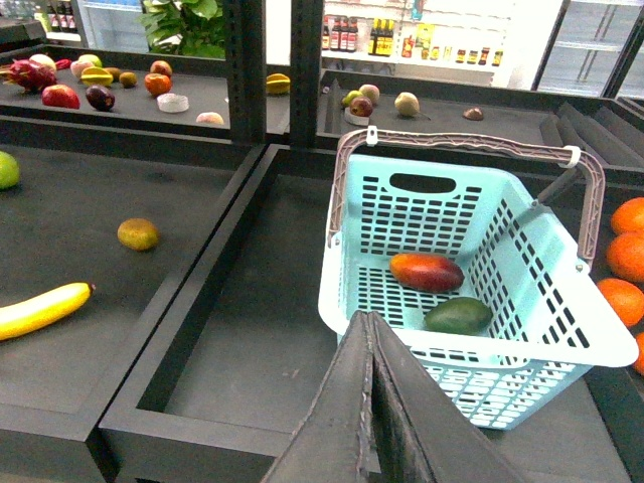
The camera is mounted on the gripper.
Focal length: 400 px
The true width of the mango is 2.4 inches.
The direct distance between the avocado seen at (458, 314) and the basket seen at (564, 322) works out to 5.9 inches.
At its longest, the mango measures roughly 4.5 inches.
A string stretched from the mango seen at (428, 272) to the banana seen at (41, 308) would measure 22.1 inches.
